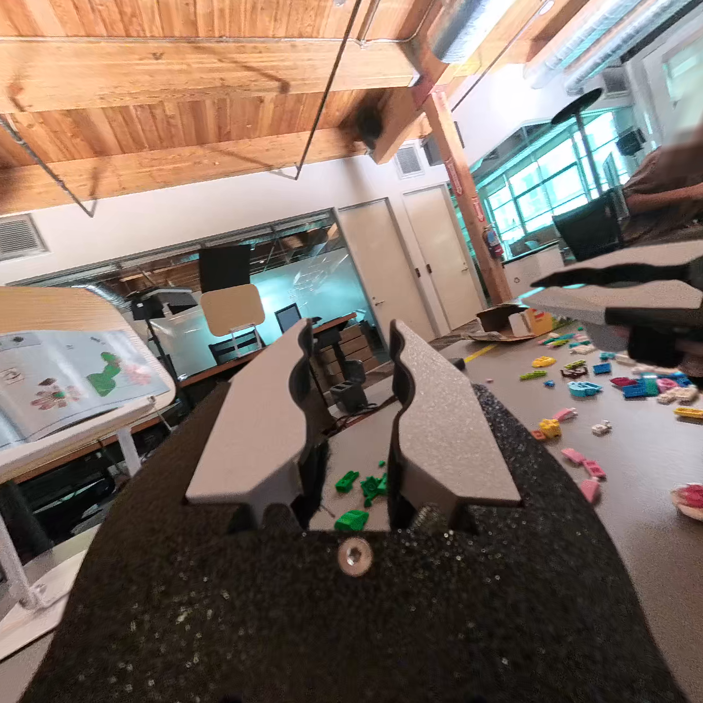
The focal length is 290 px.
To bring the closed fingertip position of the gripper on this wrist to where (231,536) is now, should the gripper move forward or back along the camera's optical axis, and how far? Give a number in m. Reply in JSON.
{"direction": "back", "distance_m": 0.099}

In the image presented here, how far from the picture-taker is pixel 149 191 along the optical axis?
3.397 meters

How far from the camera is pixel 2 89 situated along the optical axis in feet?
6.474

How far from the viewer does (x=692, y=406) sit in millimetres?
241

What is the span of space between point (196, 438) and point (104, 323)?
20.87 inches

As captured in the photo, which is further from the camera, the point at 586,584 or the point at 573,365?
the point at 573,365

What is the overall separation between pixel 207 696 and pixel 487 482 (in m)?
0.058

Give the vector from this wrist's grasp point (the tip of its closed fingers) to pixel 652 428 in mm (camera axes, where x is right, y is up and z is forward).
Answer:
(239, -77, 82)

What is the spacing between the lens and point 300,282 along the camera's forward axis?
4.104m

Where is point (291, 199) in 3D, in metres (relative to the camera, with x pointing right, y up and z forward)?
(-0.821, 2.092, 4.046)

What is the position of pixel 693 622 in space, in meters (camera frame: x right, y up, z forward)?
(0.142, -0.112, 0.122)

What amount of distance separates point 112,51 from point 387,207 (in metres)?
3.429

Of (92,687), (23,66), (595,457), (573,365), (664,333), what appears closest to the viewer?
(92,687)

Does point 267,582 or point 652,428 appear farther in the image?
point 652,428

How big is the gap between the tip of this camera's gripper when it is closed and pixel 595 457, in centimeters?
22.5

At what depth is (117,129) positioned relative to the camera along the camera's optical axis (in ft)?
9.587

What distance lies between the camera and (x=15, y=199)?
2.897 meters

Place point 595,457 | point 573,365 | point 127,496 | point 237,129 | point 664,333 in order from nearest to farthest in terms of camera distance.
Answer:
1. point 127,496
2. point 664,333
3. point 595,457
4. point 573,365
5. point 237,129

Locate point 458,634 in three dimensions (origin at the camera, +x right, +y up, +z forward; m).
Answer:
(0.015, -0.040, 0.042)

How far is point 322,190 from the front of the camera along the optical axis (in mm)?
4227

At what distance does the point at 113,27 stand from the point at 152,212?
1566 mm

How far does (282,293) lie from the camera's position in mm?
4011

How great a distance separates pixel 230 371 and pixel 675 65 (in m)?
7.980

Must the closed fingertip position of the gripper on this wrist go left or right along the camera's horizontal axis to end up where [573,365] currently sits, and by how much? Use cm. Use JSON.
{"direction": "right", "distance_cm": 29.0}

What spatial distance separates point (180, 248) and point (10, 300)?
147.11 inches

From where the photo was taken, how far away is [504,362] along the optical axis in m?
0.515

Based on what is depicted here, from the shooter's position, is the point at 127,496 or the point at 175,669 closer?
the point at 175,669
